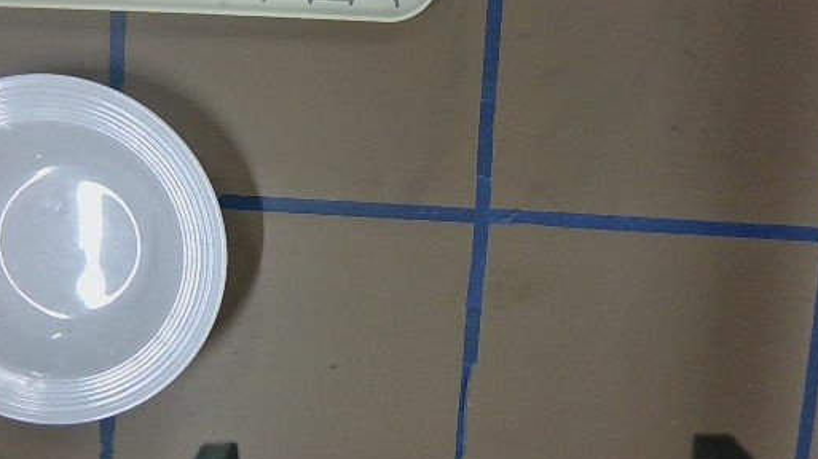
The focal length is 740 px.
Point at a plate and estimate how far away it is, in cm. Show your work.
Pixel: (61, 236)
Edge pixels: (59, 75), (59, 423)
Size in pixels = 423 − 75 = 348 px
Real size ≈ 22.3 cm
Depth = focal length × real size / size in pixels = 740 × 22.3 / 348 = 47.4 cm
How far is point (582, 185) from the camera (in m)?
0.496
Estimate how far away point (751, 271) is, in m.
0.504
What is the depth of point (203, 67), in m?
0.483
